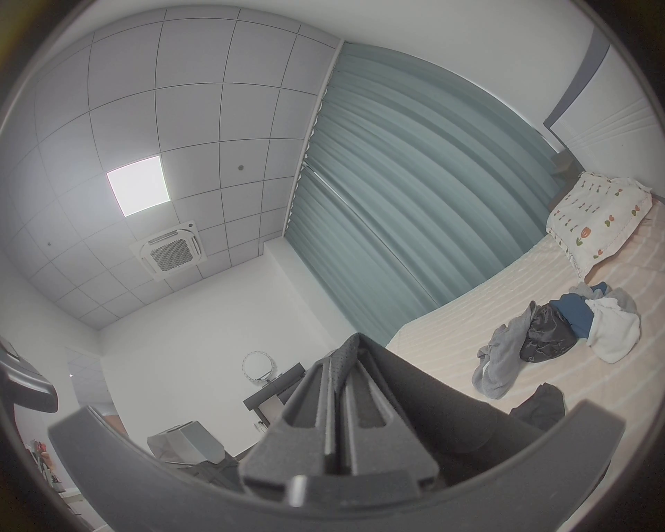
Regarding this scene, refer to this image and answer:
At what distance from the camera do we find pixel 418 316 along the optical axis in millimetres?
1955

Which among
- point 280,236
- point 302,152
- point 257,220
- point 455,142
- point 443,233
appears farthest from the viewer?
point 280,236

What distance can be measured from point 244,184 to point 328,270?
5.921 ft

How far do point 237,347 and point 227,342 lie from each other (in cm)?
19.9

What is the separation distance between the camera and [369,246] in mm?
2140

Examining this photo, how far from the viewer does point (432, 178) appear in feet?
4.307

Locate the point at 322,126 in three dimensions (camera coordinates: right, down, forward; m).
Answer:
(-0.115, -1.738, 1.871)

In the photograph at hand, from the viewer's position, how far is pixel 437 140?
3.740 feet

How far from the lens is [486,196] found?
3.471 ft

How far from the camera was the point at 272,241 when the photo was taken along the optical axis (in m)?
3.474

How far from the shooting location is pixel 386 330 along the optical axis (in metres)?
2.468

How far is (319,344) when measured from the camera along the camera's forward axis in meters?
3.028

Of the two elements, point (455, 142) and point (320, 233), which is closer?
point (455, 142)

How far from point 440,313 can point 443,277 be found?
0.480 m

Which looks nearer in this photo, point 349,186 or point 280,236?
point 349,186

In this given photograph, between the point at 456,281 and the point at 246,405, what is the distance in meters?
2.928

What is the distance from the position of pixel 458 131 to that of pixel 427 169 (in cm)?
41.9

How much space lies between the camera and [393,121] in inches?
51.57

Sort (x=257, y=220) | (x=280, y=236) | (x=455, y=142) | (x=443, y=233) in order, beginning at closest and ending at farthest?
(x=455, y=142)
(x=443, y=233)
(x=257, y=220)
(x=280, y=236)

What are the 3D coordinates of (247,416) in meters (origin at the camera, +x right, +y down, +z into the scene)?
(-1.278, 2.278, 2.076)

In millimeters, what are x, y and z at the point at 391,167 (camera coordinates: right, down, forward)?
(570, -952, 1541)

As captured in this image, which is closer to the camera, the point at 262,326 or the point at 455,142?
the point at 455,142

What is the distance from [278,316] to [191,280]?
1745mm
